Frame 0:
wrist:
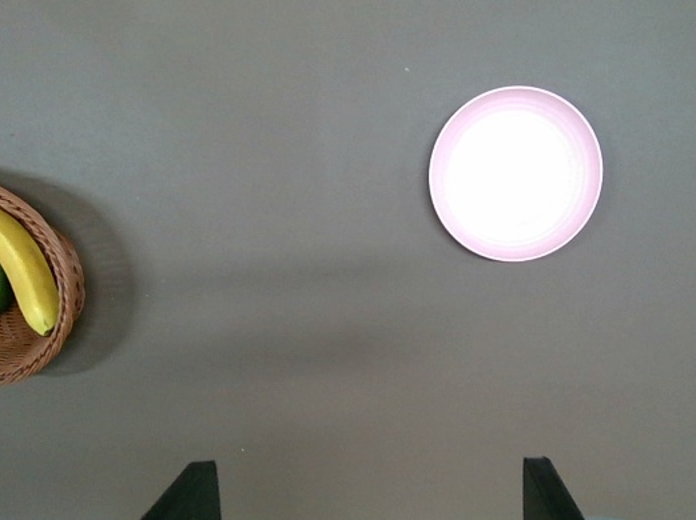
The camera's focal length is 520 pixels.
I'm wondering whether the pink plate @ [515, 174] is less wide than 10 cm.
Nope
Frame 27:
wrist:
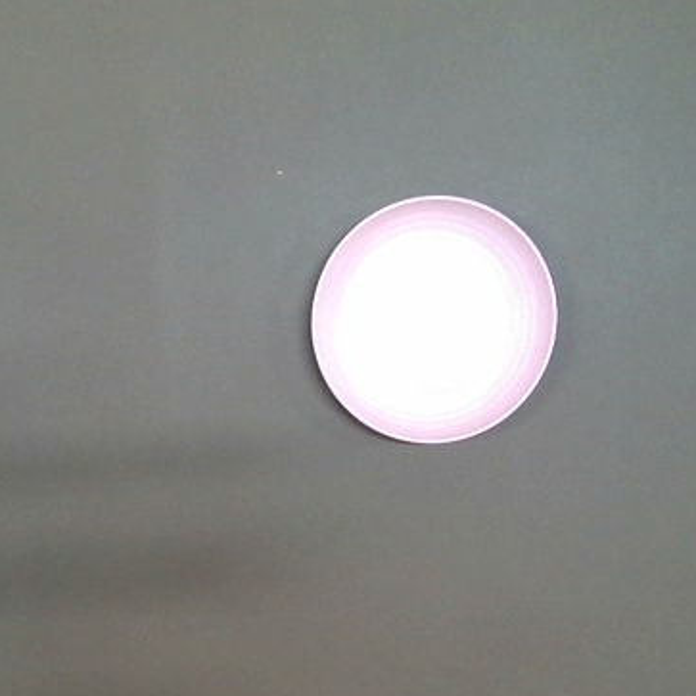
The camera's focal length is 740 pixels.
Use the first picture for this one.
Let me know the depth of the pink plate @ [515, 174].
About 60 cm
